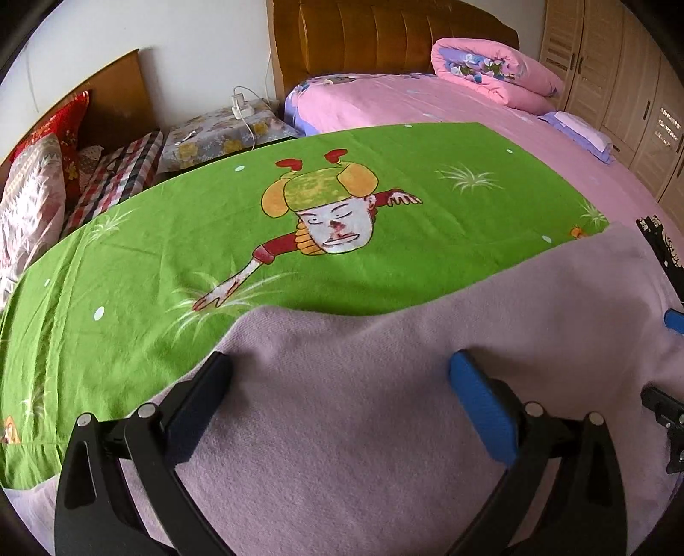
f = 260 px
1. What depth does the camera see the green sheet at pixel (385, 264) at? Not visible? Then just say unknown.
160 mm
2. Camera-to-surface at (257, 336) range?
114 mm
